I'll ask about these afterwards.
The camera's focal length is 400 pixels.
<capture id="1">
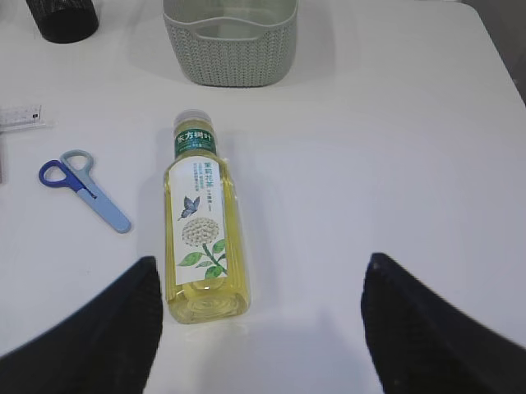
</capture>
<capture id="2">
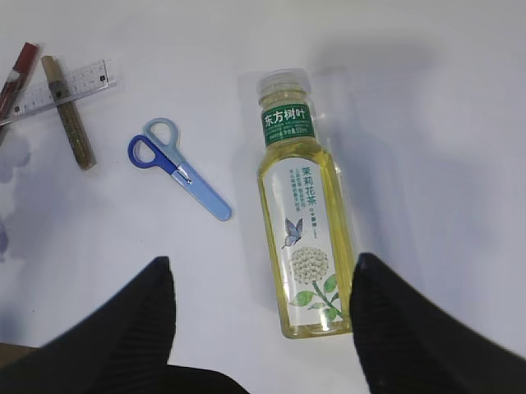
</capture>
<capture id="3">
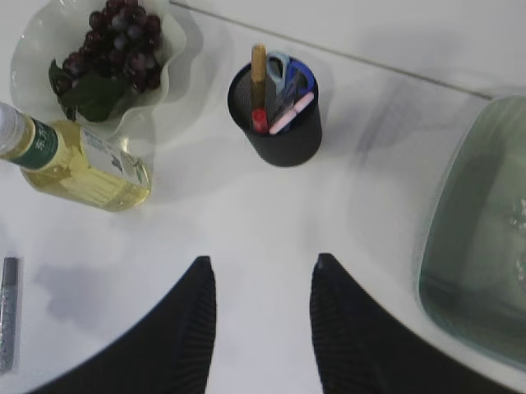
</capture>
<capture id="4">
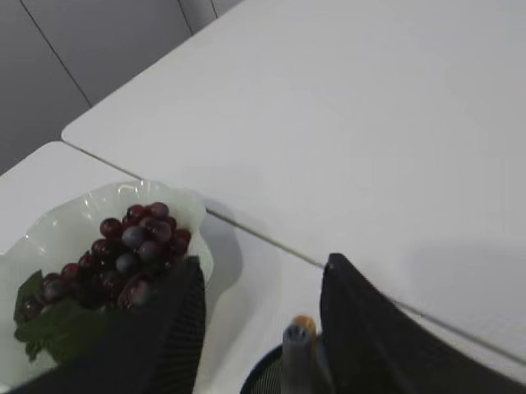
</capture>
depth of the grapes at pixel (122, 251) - 35.4 cm.
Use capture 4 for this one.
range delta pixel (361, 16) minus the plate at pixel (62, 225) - 26.0 cm.
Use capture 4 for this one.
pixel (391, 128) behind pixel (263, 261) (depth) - 8.3 cm.
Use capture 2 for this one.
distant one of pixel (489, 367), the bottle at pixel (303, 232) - The bottle at pixel (303, 232).
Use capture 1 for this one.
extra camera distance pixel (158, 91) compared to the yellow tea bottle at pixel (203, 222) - 18.6 cm.
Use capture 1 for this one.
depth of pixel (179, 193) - 33.4 cm.
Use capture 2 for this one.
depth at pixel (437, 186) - 32.9 cm.
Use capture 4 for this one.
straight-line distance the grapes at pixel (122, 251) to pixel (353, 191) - 22.6 cm.
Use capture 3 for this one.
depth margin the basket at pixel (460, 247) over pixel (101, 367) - 31.8 cm.
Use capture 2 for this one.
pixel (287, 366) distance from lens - 33.8 cm.
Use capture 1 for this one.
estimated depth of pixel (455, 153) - 44.7 cm.
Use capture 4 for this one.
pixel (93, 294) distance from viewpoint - 33.8 cm.
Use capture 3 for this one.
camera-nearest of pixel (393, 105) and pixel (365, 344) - Pixel (365, 344).
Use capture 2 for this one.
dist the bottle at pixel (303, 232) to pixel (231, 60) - 19.0 cm.
